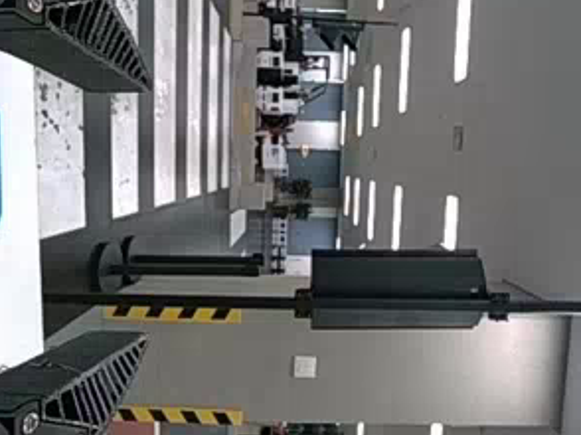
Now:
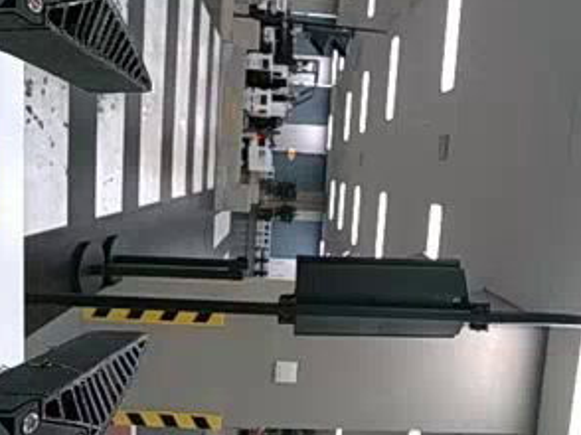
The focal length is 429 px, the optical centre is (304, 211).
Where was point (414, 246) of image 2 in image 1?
[430, 238]
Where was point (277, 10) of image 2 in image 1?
[286, 7]
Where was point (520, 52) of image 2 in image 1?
[534, 37]
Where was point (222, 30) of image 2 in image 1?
[232, 29]
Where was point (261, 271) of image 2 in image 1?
[278, 269]
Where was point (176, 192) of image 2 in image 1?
[191, 192]
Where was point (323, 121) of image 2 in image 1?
[335, 117]
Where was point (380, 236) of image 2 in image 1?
[396, 229]
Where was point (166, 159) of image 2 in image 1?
[181, 159]
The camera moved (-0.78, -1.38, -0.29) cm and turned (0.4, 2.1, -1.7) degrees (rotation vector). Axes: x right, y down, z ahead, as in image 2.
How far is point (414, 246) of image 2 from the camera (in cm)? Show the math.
In image 1: (430, 238)
Lens distortion: small
Without the rotation = (430, 238) rotated by (-0.4, -2.1, 1.7) degrees = (412, 244)
Shift in x = 412 - 414 = -2 px, too small to triangulate
Depth by eye: about 508.4 cm
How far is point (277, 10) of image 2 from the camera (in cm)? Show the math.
In image 1: (286, 7)
Lens distortion: small
Without the rotation = (286, 7) rotated by (-0.4, -2.1, 1.7) degrees = (276, 10)
Shift in x = 276 - 277 = -1 px, too small to triangulate
Depth by eye: about 852.4 cm
